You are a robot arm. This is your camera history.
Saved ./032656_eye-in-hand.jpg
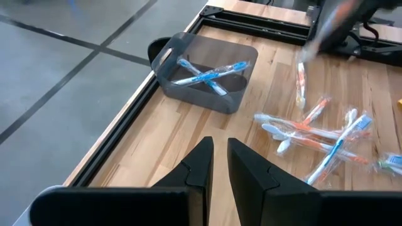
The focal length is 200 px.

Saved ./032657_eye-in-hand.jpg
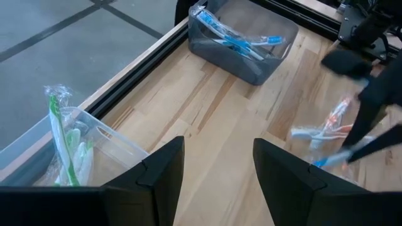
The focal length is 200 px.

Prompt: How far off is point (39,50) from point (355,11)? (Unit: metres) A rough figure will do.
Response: ~1.82 m.

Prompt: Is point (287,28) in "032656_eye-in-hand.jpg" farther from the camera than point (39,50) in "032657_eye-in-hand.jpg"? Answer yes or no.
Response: No.

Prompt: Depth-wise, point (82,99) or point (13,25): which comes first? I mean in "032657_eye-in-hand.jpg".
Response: Point (82,99).

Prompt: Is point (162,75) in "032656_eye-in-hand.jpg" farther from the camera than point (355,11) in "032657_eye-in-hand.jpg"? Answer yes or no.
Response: No.

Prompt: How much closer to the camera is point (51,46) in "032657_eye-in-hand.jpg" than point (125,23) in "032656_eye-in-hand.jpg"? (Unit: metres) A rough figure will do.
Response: 0.76 m.

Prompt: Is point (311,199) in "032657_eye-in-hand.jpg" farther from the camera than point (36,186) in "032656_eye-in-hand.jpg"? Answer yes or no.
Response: No.

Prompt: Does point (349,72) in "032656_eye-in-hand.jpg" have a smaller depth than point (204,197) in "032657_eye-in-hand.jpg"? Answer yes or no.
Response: No.

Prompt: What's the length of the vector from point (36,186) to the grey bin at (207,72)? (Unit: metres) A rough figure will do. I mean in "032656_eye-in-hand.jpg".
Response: ~1.36 m.

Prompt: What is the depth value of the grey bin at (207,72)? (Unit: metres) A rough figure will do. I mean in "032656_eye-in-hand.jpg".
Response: ~0.45 m.

